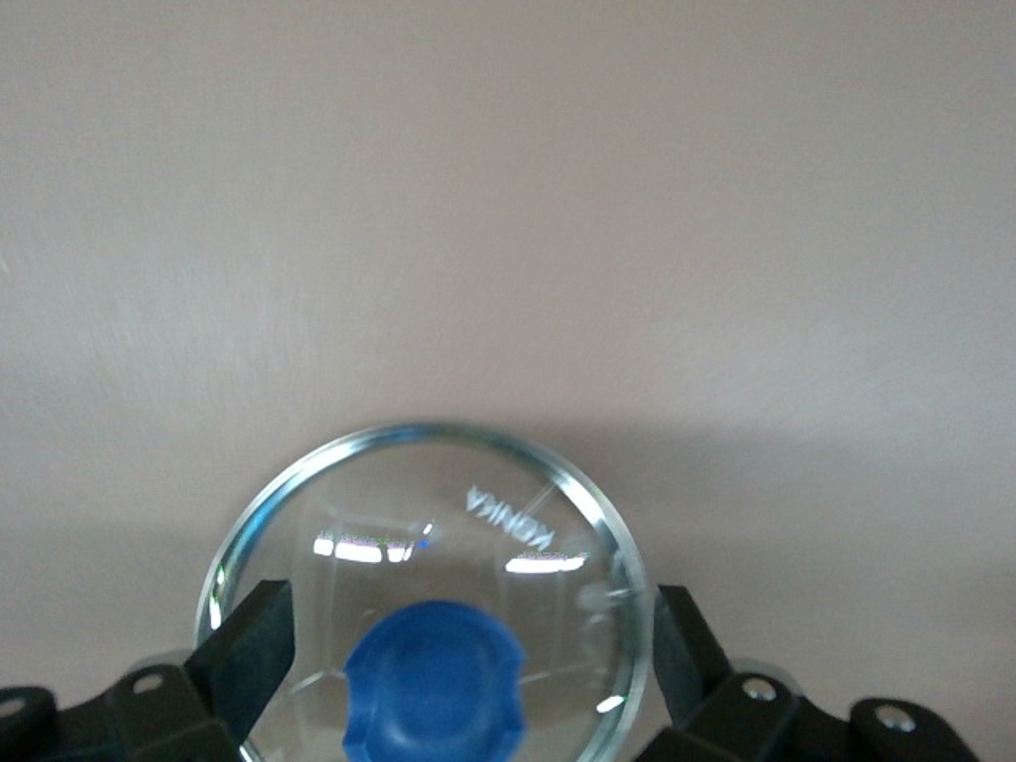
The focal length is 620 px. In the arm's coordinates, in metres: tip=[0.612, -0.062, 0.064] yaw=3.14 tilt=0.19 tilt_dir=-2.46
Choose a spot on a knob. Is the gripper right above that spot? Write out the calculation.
Knob: at (437, 691)
Where the gripper would land: (457, 553)
Error right in the image: about -0.009 m
Error up in the image: about -0.027 m
Image right, in the arm's axes = (cos(yaw), sin(yaw)) = (cos(3.14), sin(3.14)) = (-1.000, 0.002)
Image up, in the arm's axes = (-sin(yaw), cos(yaw)) = (-0.002, -1.000)
Move = error right * image right + error up * image up = -0.009 * (-1.000, 0.002) + (-0.027) * (-0.002, -1.000) = (0.009, 0.027) m
New position = tip + move = (0.612, -0.062) + (0.009, 0.027) = (0.621, -0.035) m
Length of the move = sqrt(0.009^2 + 0.027^2) = 0.028 m
Lined up (within 0.02 m)? 0.028 >= 0.02, so no
